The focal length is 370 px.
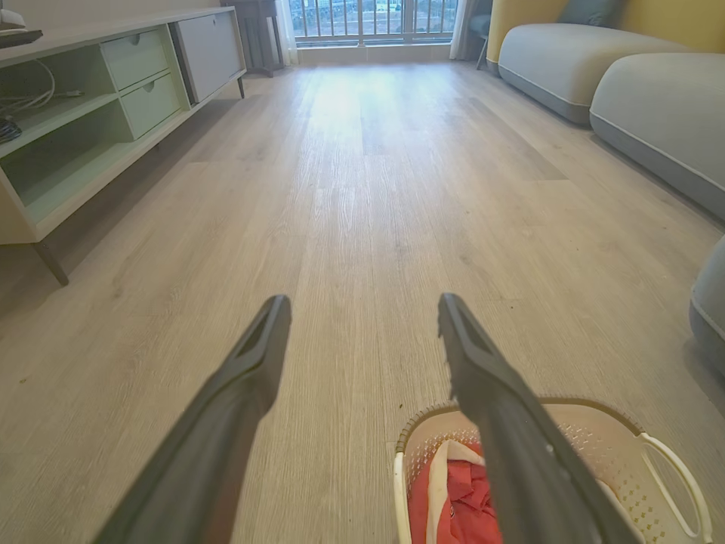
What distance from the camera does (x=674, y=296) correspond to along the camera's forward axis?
2.644ft

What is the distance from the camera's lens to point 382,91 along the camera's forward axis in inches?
96.17

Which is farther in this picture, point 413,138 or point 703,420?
point 413,138

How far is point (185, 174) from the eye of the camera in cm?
148.0

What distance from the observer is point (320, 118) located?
2.015 metres

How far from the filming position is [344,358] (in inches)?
28.83

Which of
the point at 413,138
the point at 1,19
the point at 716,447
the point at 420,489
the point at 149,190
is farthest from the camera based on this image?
the point at 413,138

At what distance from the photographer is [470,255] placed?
97.2 cm

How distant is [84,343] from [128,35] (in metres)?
0.997

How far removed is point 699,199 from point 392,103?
1651mm

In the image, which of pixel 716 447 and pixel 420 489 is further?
pixel 716 447

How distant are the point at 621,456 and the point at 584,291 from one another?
1.585 feet

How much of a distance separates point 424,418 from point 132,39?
1453 mm

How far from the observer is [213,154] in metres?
1.644

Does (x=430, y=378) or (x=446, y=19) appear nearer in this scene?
(x=430, y=378)

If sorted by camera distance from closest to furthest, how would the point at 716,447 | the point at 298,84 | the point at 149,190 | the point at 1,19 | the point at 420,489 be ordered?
the point at 420,489 → the point at 716,447 → the point at 1,19 → the point at 149,190 → the point at 298,84

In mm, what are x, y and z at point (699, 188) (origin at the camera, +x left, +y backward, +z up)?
(-1025, -1052, 254)

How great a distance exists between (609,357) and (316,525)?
1.958ft

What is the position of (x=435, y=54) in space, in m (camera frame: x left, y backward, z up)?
(-0.674, -3.345, 2.045)

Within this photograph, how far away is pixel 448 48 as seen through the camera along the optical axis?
10.969 feet

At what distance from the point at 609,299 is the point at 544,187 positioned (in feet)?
1.905

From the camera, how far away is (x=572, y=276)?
0.881 m

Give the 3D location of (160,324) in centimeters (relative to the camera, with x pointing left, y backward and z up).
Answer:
(45.3, -83.6, -11.7)
